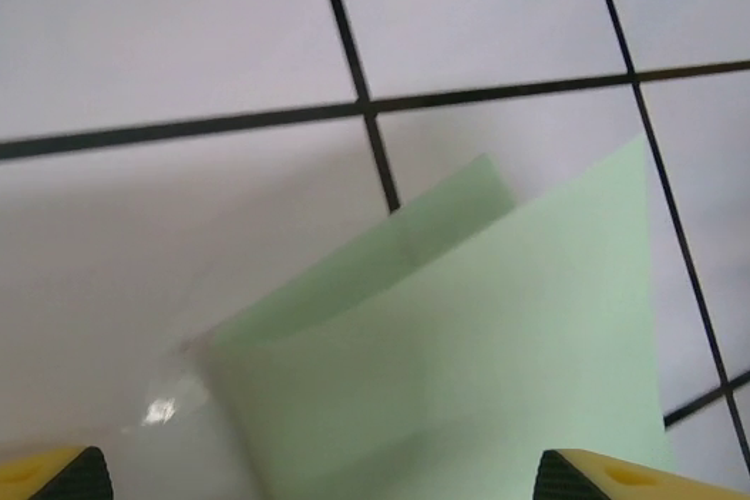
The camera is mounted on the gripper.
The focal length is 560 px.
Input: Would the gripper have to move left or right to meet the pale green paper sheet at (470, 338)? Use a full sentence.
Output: Relative to the end effector, the pale green paper sheet at (470, 338) falls on the right.
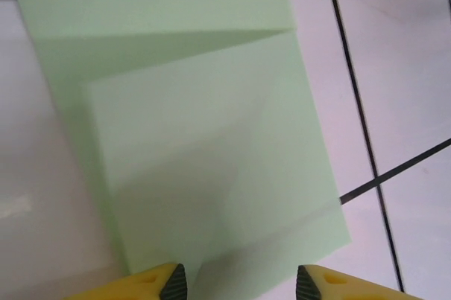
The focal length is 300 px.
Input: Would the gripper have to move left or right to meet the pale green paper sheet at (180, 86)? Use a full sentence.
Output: Relative to the end effector, the pale green paper sheet at (180, 86) falls on the left.
